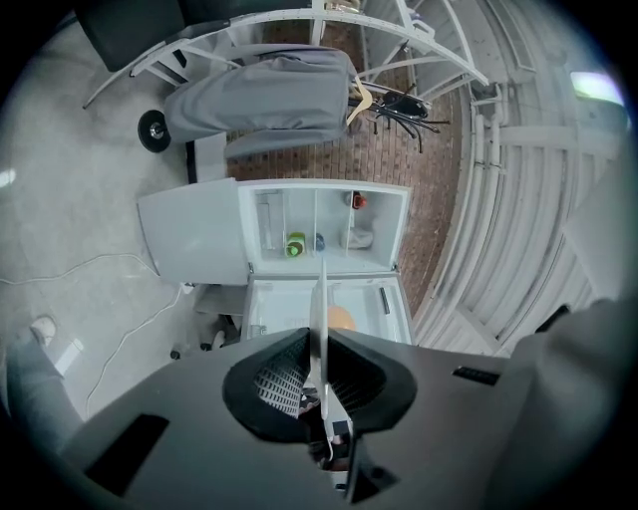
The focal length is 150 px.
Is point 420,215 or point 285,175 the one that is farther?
point 420,215

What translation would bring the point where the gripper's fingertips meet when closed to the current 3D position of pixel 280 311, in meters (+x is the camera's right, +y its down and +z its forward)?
(-0.163, 0.192, 0.520)

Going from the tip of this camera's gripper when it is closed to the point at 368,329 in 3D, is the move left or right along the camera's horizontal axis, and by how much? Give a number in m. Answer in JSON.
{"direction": "right", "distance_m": 0.218}

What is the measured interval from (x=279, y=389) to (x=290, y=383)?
1.2cm

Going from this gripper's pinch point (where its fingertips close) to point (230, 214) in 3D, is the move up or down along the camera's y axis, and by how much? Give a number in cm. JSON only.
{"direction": "up", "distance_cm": 22.5}

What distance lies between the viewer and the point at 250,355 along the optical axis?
0.208ft

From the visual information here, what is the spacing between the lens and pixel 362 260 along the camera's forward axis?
89.8 cm

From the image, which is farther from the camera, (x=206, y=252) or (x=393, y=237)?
(x=393, y=237)

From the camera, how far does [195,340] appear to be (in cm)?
97.2

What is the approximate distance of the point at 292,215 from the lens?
107.5cm

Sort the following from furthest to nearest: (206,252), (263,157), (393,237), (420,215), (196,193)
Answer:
(420,215)
(263,157)
(393,237)
(206,252)
(196,193)

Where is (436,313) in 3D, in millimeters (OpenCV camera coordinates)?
(1427, 688, 1449)

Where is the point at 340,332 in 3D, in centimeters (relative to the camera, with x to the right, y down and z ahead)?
(1.6, 5.2, 9.5)

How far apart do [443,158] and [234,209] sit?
67.98 inches

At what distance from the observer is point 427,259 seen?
1.441 m

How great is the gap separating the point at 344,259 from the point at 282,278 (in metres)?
0.396

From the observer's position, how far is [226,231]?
0.599 m

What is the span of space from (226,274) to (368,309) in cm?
70.9

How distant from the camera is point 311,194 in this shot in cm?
101.7

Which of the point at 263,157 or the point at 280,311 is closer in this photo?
the point at 280,311

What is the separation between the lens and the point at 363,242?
982 mm

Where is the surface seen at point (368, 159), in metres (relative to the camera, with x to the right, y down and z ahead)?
(0.406, -0.746, 1.022)

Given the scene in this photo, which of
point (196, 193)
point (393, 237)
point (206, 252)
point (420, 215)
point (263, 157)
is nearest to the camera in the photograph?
point (196, 193)

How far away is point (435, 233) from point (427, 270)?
0.444 m

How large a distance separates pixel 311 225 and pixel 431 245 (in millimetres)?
1283

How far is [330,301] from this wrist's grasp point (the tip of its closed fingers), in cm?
57.6

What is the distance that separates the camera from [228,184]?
1.697ft
